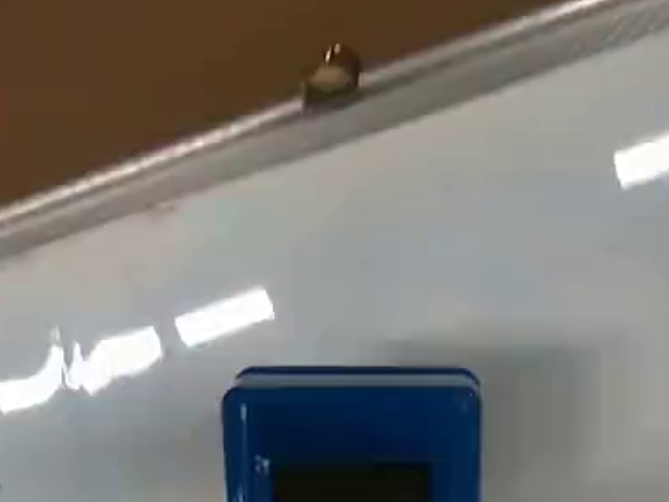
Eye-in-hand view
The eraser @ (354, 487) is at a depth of twelve centimetres.
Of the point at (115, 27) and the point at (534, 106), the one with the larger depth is the point at (115, 27).
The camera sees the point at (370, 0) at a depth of twenty centimetres.
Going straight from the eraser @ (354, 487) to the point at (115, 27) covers seventeen centimetres.
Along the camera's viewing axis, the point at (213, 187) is twenty centimetres out.
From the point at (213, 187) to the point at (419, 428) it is eleven centimetres.
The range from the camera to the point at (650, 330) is seventeen centimetres.
